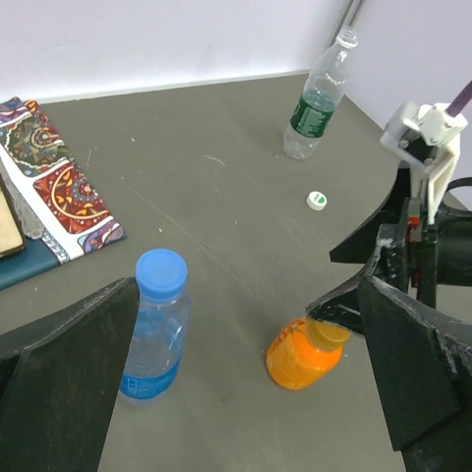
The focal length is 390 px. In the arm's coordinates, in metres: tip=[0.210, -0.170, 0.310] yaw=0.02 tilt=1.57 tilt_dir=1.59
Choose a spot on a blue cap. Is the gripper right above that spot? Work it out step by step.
Blue cap: pixel (161, 274)
Where the gripper would land: (166, 447)
Offset right in the image ≈ -0.032 m
Offset up in the image ≈ 0.051 m
Image right, in the arm's axes = (cos(yaw), sin(yaw)) = (cos(0.02), sin(0.02)) = (1.000, 0.020)
Image up, in the arm's axes = (-sin(yaw), cos(yaw)) = (-0.020, 1.000)
Move = offset right * image right + offset up * image up = -0.032 * (1.000, 0.020) + 0.051 * (-0.020, 1.000) = (-0.033, 0.050) m
New position = tip + move = (0.210, -0.170) + (-0.033, 0.050) = (0.177, -0.120) m
Length of the move = sqrt((-0.033)^2 + 0.050^2) = 0.060 m
Lined up (within 0.02 m)? 0.060 >= 0.02, so no
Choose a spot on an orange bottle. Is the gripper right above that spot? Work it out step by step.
Orange bottle: pixel (308, 348)
Where the gripper would land: (166, 447)
Offset right in the image ≈ 0.120 m
Offset up in the image ≈ 0.079 m
Image right, in the arm's axes = (cos(yaw), sin(yaw)) = (cos(0.02), sin(0.02)) = (1.000, 0.020)
Image up, in the arm's axes = (-sin(yaw), cos(yaw)) = (-0.020, 1.000)
Move = offset right * image right + offset up * image up = 0.120 * (1.000, 0.020) + 0.079 * (-0.020, 1.000) = (0.118, 0.081) m
New position = tip + move = (0.210, -0.170) + (0.118, 0.081) = (0.328, -0.089) m
Length of the move = sqrt(0.118^2 + 0.081^2) = 0.143 m
Lined up (within 0.02 m)? 0.143 >= 0.02, so no
